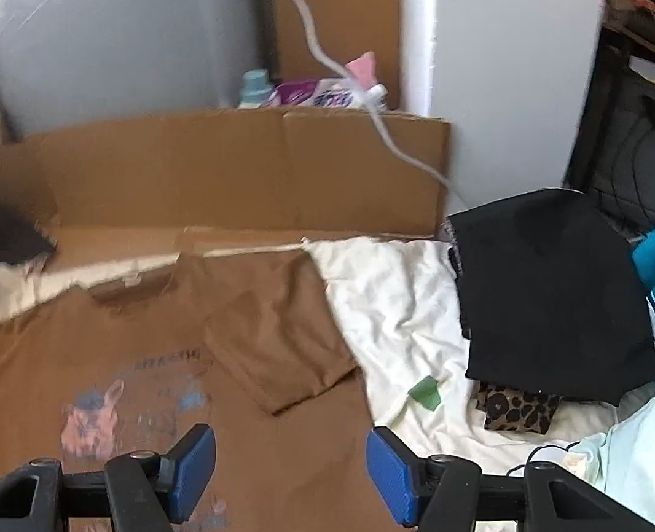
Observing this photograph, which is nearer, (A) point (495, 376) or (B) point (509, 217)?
(A) point (495, 376)

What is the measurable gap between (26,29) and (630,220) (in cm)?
118.6

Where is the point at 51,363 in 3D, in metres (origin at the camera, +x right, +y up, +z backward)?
(-0.396, -0.131, -0.563)

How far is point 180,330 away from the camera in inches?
23.81

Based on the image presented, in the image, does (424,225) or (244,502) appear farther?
(424,225)

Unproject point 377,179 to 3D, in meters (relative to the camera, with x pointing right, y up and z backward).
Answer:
(0.077, 0.132, -0.690)

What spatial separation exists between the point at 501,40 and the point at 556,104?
4.93 inches

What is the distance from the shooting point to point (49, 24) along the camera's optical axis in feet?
1.933

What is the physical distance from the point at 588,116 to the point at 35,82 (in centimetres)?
98.4

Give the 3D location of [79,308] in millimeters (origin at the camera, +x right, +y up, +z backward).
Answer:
(-381, -56, -632)

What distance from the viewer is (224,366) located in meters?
0.560

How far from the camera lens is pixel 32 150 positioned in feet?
2.380

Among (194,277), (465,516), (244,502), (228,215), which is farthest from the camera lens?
(228,215)

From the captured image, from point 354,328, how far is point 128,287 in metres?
0.346

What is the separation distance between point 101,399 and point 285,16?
76.3cm

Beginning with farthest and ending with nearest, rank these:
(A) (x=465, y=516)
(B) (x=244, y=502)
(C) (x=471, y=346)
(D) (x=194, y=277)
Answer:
(D) (x=194, y=277)
(C) (x=471, y=346)
(B) (x=244, y=502)
(A) (x=465, y=516)

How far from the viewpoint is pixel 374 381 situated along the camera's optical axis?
1.788ft

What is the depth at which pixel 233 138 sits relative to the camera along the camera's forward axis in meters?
0.688

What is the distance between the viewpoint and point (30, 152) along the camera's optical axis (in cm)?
72.9

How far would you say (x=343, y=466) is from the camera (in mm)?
464

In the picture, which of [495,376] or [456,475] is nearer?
[456,475]

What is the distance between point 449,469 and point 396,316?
531 mm

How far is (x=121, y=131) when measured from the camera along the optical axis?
2.290 feet
